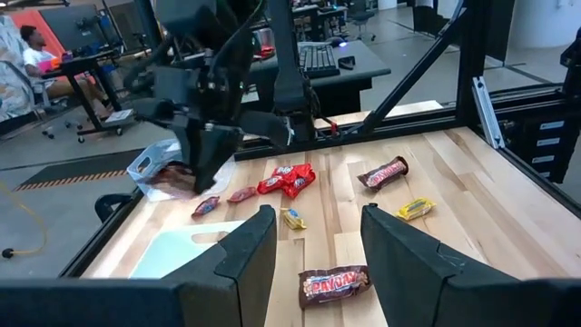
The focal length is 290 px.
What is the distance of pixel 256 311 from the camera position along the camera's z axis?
76mm

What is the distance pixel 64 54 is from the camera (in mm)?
3437

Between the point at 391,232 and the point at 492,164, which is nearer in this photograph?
the point at 391,232

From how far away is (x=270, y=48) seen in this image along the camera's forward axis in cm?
106.3

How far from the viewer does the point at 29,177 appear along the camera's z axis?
311.0 cm

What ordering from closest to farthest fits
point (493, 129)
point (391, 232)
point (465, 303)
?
point (465, 303)
point (391, 232)
point (493, 129)

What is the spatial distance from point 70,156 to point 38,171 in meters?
0.33

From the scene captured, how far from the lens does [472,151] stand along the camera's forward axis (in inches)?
21.82

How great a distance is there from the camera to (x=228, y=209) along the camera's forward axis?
543mm

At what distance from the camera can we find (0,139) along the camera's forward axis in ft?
14.45

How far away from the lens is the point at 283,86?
0.61 metres

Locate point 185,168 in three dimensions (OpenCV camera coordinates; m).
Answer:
(-0.122, 0.003, 0.334)

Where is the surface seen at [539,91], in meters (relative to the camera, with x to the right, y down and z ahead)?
(0.557, -0.169, 0.657)

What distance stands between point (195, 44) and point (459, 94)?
0.55 meters

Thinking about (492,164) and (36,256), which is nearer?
(492,164)

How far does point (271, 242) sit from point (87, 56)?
14.411ft

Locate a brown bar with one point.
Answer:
(335, 285)

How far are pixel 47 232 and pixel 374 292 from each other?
263.8cm
